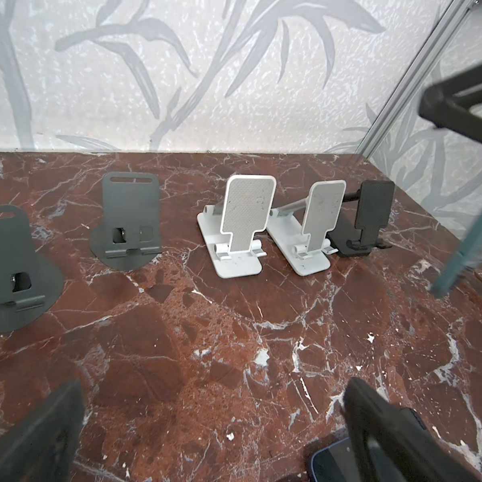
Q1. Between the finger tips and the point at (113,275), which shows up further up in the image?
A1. the point at (113,275)

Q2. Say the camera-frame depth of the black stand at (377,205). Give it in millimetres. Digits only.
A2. 407

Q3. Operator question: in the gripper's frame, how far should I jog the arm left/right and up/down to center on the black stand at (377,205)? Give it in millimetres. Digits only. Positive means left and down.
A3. -247, 52

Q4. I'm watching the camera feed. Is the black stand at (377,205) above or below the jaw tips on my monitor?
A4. above

